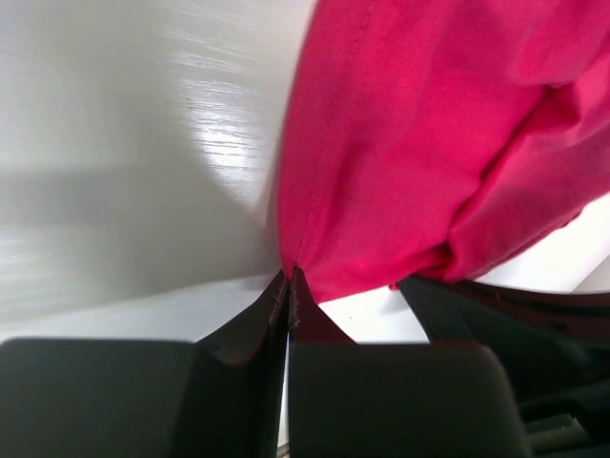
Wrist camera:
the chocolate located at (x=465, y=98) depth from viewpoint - Can't see any chocolate.
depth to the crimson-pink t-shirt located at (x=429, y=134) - 14.4 centimetres.
